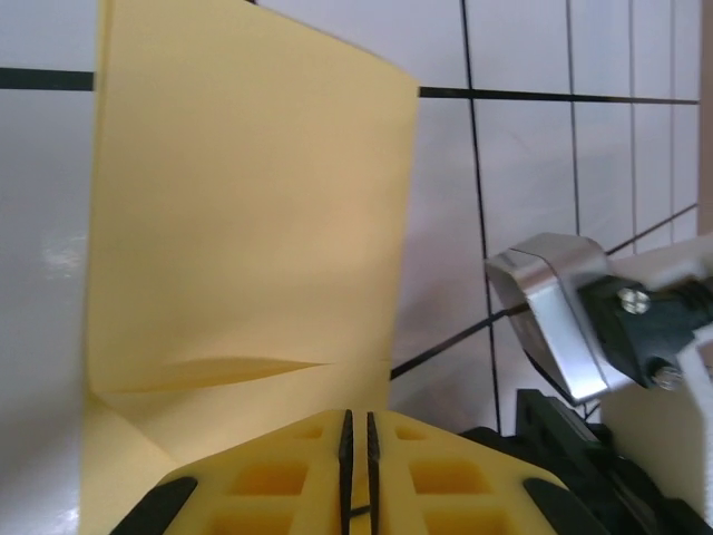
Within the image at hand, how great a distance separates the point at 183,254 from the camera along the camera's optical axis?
10.9 centimetres

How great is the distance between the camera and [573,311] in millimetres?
110

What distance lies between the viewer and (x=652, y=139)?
13.51 inches

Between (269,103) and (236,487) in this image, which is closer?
(236,487)

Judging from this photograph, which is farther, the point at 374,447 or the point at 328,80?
the point at 328,80

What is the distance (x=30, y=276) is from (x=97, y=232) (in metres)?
0.015

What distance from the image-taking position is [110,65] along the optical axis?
0.096 m

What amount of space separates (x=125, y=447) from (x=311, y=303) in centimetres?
6.1

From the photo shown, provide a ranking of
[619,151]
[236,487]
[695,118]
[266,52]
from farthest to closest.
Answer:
[695,118] → [619,151] → [266,52] → [236,487]

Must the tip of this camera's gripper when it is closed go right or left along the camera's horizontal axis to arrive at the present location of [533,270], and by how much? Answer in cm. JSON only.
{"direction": "right", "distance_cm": 4.5}

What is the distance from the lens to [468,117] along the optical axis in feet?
0.602

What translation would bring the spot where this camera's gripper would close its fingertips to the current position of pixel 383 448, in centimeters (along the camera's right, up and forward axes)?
(0.3, 0.5, -2.1)

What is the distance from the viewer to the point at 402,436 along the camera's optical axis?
78 mm

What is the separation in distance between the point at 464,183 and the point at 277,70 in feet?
0.303

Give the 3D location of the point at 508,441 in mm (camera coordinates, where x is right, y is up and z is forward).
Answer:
(53, -59, 150)

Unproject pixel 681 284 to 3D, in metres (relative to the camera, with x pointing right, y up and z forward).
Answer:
(0.076, -0.003, 0.102)

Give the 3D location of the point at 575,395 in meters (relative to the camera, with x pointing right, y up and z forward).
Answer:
(0.057, -0.032, 0.114)

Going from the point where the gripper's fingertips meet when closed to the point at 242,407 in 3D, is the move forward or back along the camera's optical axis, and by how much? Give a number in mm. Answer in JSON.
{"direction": "forward", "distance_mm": 29}

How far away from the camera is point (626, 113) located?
0.303m

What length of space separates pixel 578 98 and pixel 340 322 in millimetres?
208

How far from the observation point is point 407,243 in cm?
16.3

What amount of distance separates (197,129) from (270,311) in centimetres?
5.2

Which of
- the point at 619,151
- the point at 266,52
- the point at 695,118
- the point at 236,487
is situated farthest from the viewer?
the point at 695,118

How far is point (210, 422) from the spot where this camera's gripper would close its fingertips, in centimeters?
4.6

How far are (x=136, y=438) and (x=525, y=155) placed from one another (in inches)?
7.88

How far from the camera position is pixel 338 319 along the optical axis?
14.3cm

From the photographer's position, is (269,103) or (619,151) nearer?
(269,103)
